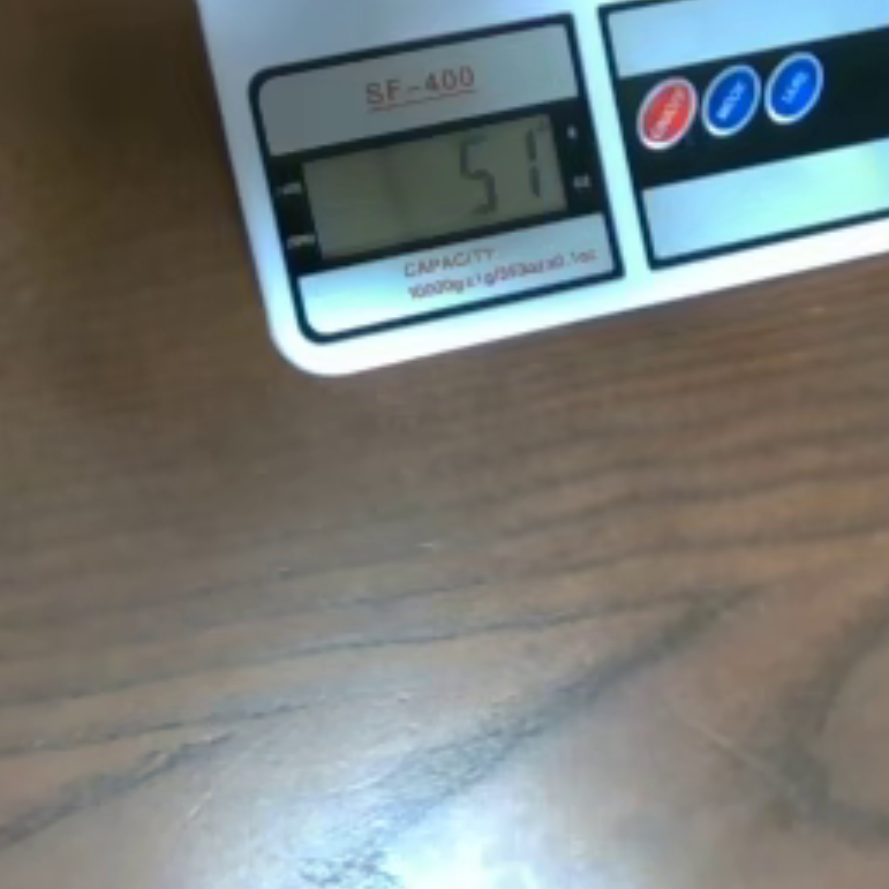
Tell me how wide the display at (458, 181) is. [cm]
1.9 cm
